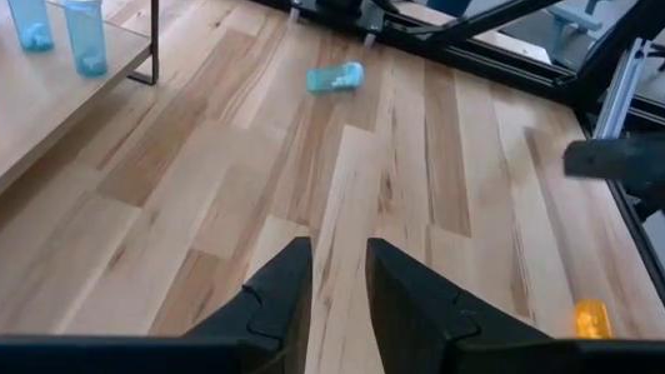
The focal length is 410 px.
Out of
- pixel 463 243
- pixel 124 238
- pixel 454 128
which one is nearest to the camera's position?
pixel 124 238

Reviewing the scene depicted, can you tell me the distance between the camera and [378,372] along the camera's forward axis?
25.9 cm

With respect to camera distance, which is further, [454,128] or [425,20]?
[425,20]

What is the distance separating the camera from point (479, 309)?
2.73 inches

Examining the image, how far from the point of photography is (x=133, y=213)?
0.925 feet

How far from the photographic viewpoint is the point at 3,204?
10.13 inches

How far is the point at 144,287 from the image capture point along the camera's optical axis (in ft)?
0.82

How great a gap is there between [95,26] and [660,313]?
0.51 metres

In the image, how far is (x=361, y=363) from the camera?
0.26m

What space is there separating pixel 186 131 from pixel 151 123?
31 millimetres

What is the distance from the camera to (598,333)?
0.32 meters

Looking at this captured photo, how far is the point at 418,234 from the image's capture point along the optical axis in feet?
1.14

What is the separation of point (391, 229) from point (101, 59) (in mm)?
265

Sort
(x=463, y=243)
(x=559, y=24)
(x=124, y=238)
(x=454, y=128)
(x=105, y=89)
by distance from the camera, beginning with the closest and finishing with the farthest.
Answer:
(x=124, y=238) < (x=105, y=89) < (x=463, y=243) < (x=454, y=128) < (x=559, y=24)

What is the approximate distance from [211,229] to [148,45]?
17.9 centimetres

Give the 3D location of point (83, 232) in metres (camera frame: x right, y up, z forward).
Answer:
(-0.168, -0.030, 0.262)

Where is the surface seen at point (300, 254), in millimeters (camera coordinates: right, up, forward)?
(-7, -15, 93)

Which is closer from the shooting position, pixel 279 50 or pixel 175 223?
pixel 175 223

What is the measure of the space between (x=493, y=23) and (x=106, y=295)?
1.732 ft

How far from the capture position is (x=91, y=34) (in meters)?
0.28

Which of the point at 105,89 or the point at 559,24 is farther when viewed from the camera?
the point at 559,24

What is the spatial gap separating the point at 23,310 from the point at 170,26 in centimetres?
34.5

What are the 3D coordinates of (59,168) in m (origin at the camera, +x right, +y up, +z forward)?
(-0.204, 0.014, 0.289)
